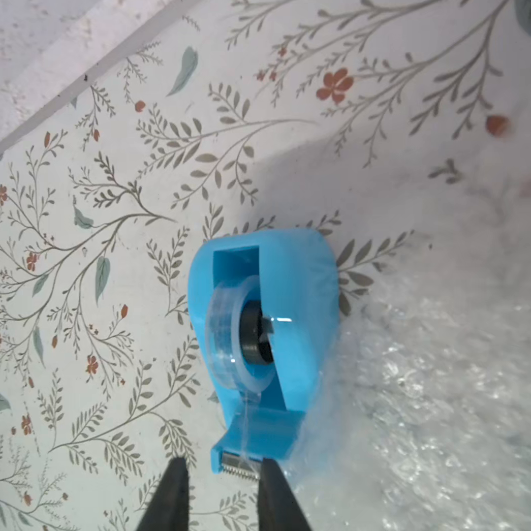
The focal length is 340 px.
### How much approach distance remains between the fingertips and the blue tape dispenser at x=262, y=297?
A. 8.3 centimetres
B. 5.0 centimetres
B. 5.0 centimetres

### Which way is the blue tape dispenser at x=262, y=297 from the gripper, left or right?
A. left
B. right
B. right

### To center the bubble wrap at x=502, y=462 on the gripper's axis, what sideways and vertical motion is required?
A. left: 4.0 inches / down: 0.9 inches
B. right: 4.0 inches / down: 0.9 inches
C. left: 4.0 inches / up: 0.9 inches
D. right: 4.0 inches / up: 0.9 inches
B. right: 4.0 inches / down: 0.9 inches

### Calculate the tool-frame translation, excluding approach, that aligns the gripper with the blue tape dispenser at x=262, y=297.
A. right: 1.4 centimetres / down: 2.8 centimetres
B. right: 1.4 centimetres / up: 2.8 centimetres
B. right: 1.4 centimetres / up: 2.8 centimetres

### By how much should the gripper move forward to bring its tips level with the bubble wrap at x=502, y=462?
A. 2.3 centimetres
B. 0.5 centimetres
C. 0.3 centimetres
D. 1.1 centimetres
A. 2.3 centimetres

